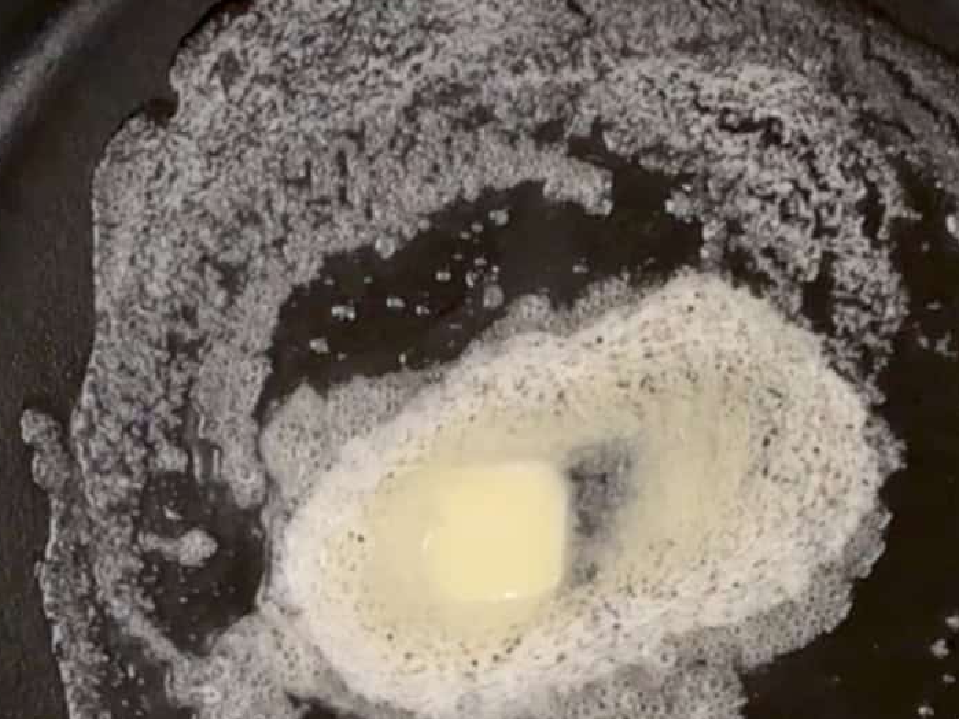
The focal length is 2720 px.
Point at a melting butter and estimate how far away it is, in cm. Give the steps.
Pixel: (479, 531)
Edge pixels: (379, 534), (568, 527)
Size in pixels = √((568 − 379)² + (534 − 527)²) = 189 px
Actual size ≈ 3.6 cm
Distance = focal length × actual size ÷ size in pixels = 2720 × 3.6 ÷ 189 = 51.8 cm
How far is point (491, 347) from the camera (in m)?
0.520
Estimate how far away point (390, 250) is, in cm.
52.1
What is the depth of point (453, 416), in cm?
52.0
